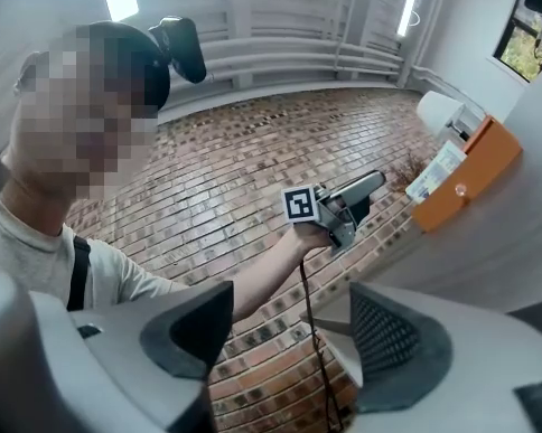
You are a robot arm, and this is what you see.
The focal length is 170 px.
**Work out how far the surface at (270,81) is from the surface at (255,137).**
The segment joining the surface at (270,81) and the surface at (255,137) has a length of 131 centimeters.

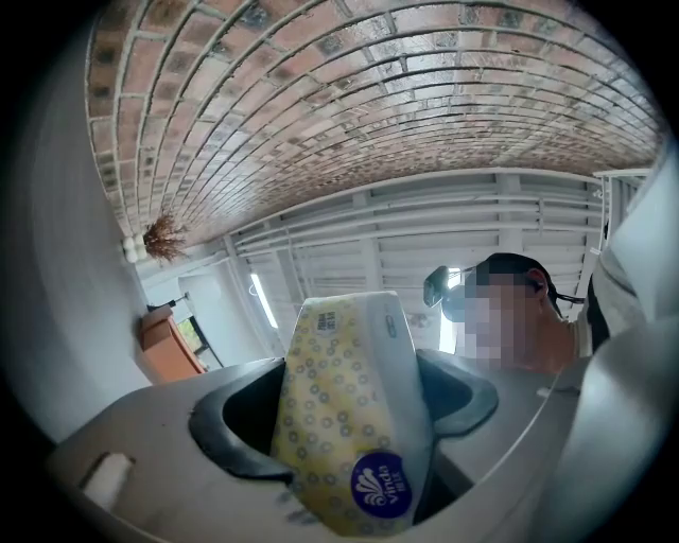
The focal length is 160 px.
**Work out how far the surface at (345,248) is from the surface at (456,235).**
The segment joining the surface at (345,248) and the surface at (456,235) has a length of 144 centimeters.

